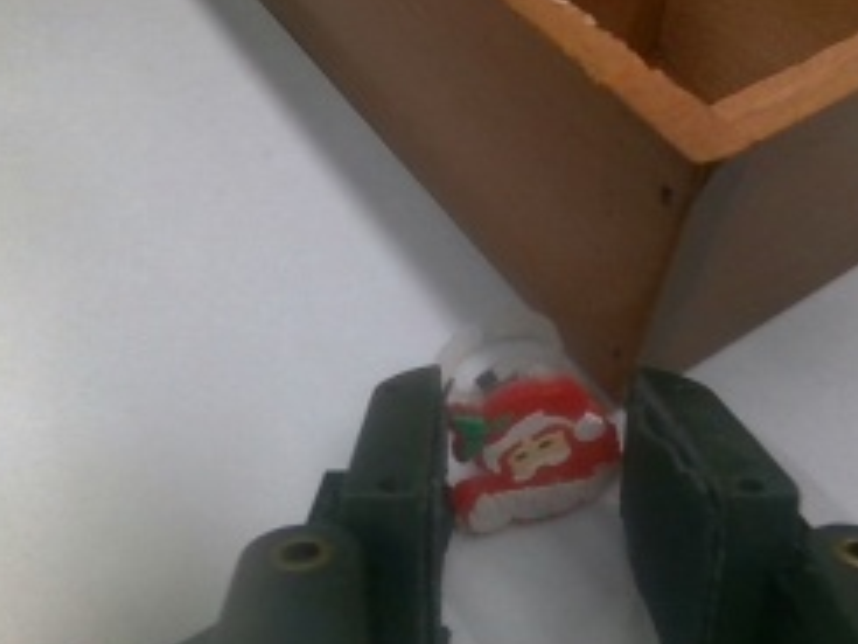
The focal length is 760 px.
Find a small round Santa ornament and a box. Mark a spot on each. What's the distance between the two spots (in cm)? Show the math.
Small round Santa ornament: at (534, 432), depth: about 8.5 cm
Box: at (684, 131), depth: about 7.6 cm
Difference across the image: about 3.4 cm
Depth difference = 8.5 - 7.6 = 0.9 cm
Distance = sqrt(difference across the image^2 + depth difference^2) = sqrt(3.4^2 + 0.9^2) = 3.5 cm
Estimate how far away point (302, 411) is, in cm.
11.9
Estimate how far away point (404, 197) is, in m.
0.14
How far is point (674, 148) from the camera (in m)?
0.08
